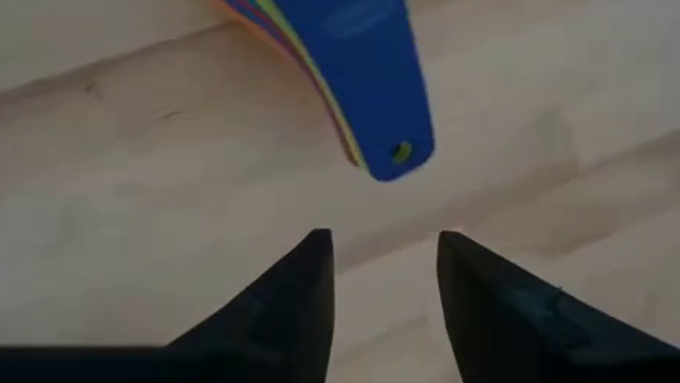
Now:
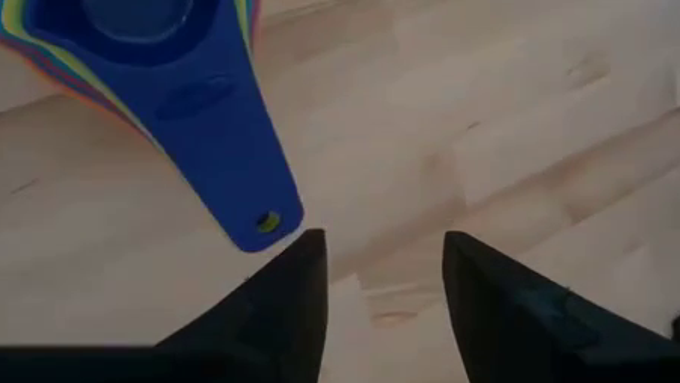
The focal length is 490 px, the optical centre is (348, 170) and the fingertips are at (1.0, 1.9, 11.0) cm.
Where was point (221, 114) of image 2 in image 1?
[372, 38]
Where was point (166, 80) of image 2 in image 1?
[328, 1]
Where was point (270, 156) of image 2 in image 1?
[411, 84]
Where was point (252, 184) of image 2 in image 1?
[392, 112]
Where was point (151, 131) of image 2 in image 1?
[310, 50]
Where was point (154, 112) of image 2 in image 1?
[314, 31]
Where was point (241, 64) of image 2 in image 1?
out of view
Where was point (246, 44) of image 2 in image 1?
out of view
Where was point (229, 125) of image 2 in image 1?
[379, 50]
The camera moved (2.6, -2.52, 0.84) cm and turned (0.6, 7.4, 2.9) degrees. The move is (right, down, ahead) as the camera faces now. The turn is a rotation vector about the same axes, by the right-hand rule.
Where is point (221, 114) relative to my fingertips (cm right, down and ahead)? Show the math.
Same point in image 1: (372, 38)
Lens distortion: small
Without the rotation = (372, 38) rotated by (-0.6, -7.4, -2.9) degrees = (302, 44)
Parallax in x = 302 - 221 = 81 px
Pixels from centre = 302 - 348 = -46 px
Depth = (focal length * move right - pixels from centre * move ahead) / parallax = (490 * 2.6 - (-46) * 0.84) / 81 = (1274 - (-38.64)) / 81 = 1312.64 / 81 = 16.2 cm
Right of the camera = (x - centre x) * depth / focal length = (221 - 348) * 16.2 / 490 = -4.2 cm
Down from the camera = (y - centre y) * depth / focal length = (114 - 170) * 16.2 / 490 = -1.9 cm
Offset = (right, down, depth) - fingertips = (-4.2, -1.9, 16.2) - (1.0, 1.9, 11.0) = (-5.2, -3.8, 5.2) cm
If I closed now, would that point be between the fingertips? no
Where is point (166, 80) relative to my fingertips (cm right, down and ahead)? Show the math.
Same point in image 1: (328, 1)
Lens distortion: small
Without the rotation = (328, 1) rotated by (-0.6, -7.4, -2.9) degrees = (256, 7)
Parallax in x = 256 - 166 = 90 px
Pixels from centre = 256 - 348 = -92 px
Depth = (focal length * move right - pixels from centre * move ahead) / parallax = (490 * 2.6 - (-92) * 0.84) / 90 = (1274 - (-77.28)) / 90 = 1351.28 / 90 = 15.0 cm
Right of the camera = (x - centre x) * depth / focal length = (166 - 348) * 15.0 / 490 = -5.6 cm
Down from the camera = (y - centre y) * depth / focal length = (80 - 170) * 15.0 / 490 = -2.8 cm
Offset = (right, down, depth) - fingertips = (-5.6, -2.8, 15.0) - (1.0, 1.9, 11.0) = (-6.6, -4.7, 4.0) cm
If I closed now, would that point be between the fingertips? no
